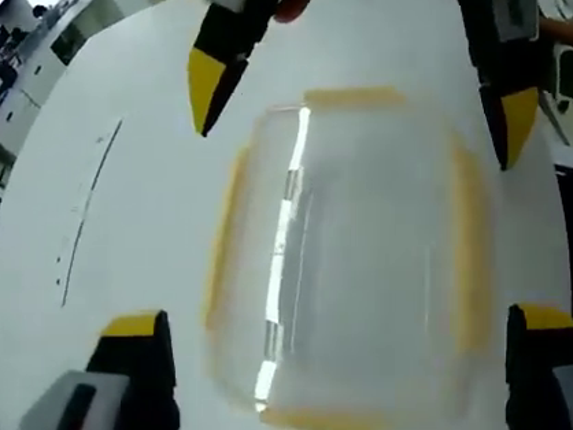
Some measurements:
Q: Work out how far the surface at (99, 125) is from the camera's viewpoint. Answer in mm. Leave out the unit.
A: 423
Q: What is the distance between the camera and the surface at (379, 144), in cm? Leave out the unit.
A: 24.8
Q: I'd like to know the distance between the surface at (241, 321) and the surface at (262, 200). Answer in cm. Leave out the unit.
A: 10.9
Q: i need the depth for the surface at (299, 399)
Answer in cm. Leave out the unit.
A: 19.6
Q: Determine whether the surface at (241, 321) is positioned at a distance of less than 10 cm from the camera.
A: Nope
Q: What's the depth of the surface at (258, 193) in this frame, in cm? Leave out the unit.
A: 26.9
